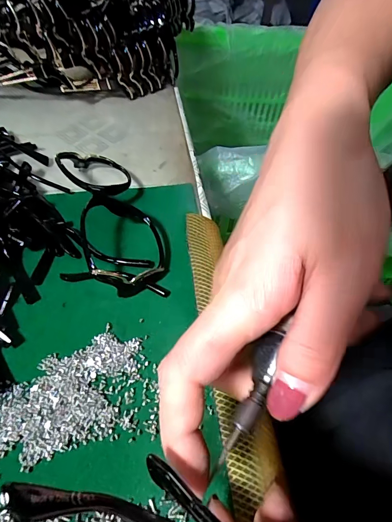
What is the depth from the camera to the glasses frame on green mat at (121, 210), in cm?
26.3
